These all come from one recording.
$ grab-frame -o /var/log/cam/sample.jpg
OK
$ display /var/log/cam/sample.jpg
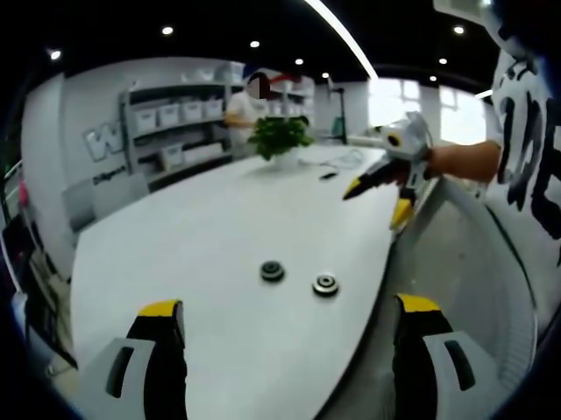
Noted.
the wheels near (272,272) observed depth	31cm
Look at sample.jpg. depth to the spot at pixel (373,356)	17cm
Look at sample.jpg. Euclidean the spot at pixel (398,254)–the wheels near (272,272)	26cm
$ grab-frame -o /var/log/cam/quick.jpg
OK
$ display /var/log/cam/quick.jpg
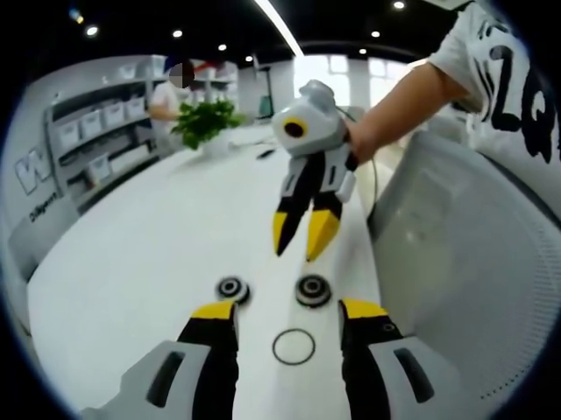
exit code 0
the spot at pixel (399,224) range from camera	26cm
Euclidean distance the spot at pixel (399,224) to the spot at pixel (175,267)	37cm
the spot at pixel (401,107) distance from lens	22cm
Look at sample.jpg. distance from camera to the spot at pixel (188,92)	195cm
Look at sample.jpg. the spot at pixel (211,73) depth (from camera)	193cm
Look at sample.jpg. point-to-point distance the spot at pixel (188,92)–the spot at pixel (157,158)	104cm
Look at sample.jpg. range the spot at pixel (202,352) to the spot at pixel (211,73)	297cm
